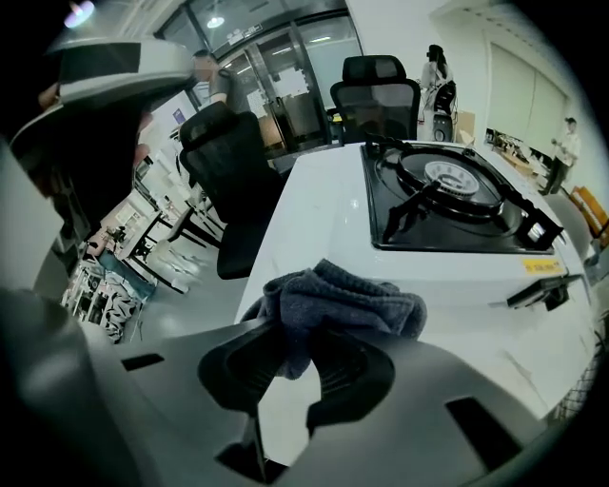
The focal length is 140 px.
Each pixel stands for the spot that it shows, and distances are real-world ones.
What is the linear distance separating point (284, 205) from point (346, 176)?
0.16 m

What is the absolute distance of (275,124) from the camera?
7.700ft

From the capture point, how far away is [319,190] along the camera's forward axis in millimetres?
307

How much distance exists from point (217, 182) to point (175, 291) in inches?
61.00

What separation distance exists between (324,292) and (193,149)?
1.01 meters

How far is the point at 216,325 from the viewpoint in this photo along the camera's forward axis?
3.333 feet

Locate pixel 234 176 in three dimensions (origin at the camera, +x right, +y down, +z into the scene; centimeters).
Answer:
(-40.0, -42.4, 76.3)

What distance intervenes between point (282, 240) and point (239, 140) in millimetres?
780

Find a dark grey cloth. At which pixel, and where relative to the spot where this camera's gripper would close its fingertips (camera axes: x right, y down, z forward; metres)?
(334,302), offset (0.028, -0.018, -0.020)

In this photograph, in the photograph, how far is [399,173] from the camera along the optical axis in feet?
0.44

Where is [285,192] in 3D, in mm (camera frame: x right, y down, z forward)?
(-39, -136, 343)

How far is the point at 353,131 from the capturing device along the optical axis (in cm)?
69.2

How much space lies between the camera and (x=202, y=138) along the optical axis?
59.2 centimetres

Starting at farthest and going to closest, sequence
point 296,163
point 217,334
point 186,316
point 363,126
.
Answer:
point 186,316
point 363,126
point 296,163
point 217,334

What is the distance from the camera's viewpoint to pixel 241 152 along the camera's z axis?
69.9 centimetres

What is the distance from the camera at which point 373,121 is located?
0.62 m

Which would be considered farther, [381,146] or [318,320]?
[381,146]

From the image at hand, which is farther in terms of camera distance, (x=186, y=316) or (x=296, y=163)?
(x=186, y=316)
